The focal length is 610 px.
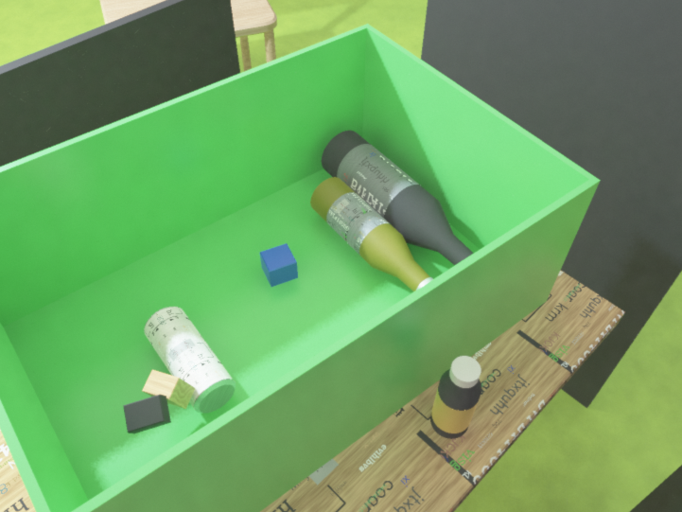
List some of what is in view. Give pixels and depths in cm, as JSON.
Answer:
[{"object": "bottle", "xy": [456, 397], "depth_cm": 63.2}, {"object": "block", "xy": [279, 265], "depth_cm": 81.3}, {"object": "can", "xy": [189, 358], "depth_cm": 70.1}]

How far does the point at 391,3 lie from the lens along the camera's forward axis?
2.643m

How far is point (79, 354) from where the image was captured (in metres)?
0.765

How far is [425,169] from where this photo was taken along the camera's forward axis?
89.9 cm

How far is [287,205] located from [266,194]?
0.038 m

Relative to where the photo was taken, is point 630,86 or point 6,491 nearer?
point 6,491

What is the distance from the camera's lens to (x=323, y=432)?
0.616 m

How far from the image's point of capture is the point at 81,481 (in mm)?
663

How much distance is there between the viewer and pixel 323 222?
35.91 inches

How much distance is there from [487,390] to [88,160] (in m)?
0.543

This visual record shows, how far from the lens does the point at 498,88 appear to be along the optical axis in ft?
3.636

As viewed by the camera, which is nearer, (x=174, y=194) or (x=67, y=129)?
(x=174, y=194)

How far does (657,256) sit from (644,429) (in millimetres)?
541

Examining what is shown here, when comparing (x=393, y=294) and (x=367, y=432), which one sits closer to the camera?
(x=367, y=432)

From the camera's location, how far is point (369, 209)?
850 millimetres

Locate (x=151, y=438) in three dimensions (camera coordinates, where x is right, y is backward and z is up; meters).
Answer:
(-0.213, -0.694, -0.206)

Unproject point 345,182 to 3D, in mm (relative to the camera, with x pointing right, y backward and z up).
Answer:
(7, -910, 109)

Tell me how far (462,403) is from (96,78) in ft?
2.596
